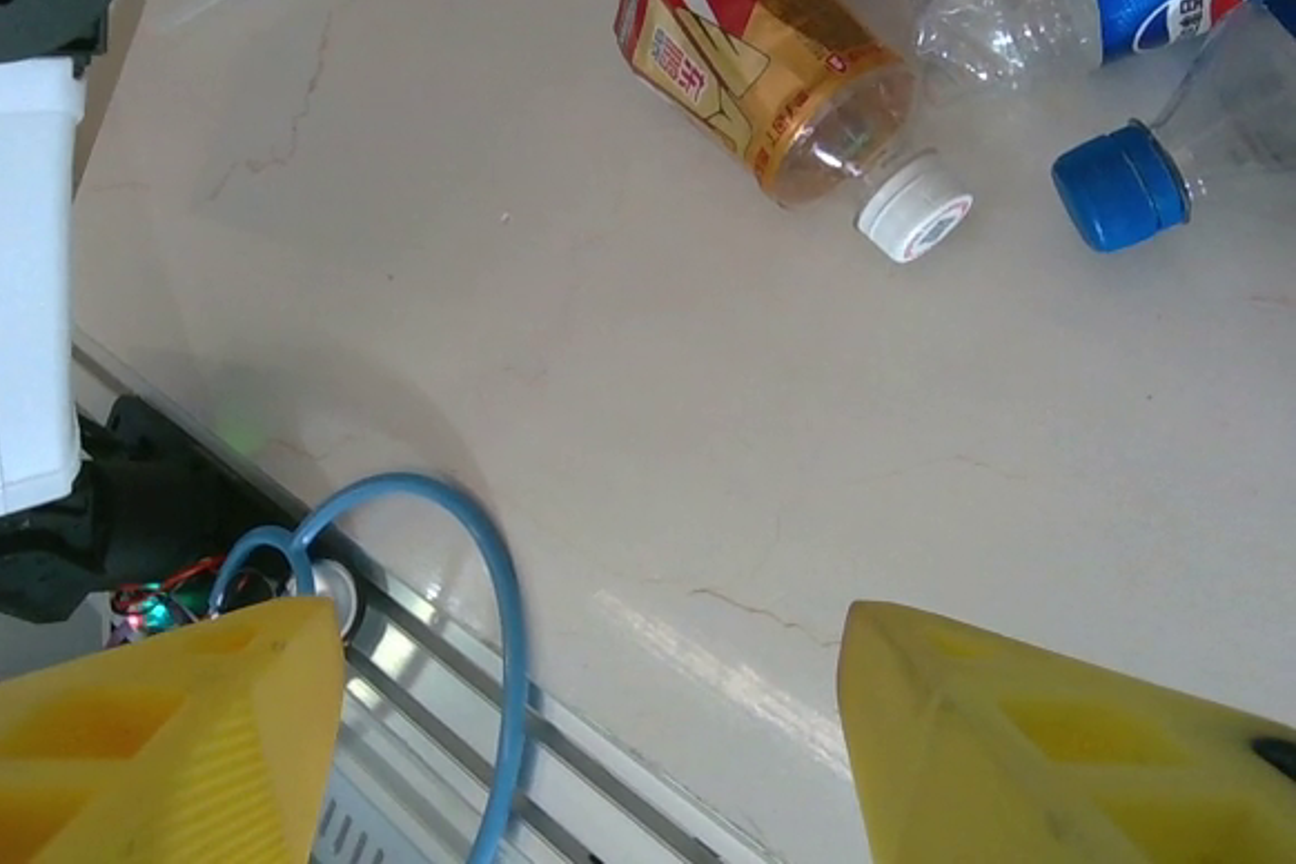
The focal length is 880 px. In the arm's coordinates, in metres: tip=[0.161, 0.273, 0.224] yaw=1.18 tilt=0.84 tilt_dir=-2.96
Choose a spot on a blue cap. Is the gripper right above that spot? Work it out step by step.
Blue cap: at (1121, 185)
Spot straight below the gripper: (940, 563)
Offset right in the picture ≈ 0.058 m
Offset up in the picture ≈ 0.098 m
Picture right, in the arm's axes = (cos(yaw), sin(yaw)) = (cos(1.18), sin(1.18)) = (0.381, 0.925)
Picture up, in the arm's axes = (-sin(yaw), cos(yaw)) = (-0.925, 0.381)
Move = offset right * picture right + offset up * picture up = 0.058 * (0.381, 0.925) + 0.098 * (-0.925, 0.381) = (-0.069, 0.091) m
Goal = tip + move = (0.161, 0.273) + (-0.069, 0.091) = (0.092, 0.364) m
Length of the move = sqrt((-0.069)^2 + 0.091^2) = 0.114 m
Lined up (within 0.02 m)? 0.114 >= 0.02, so no
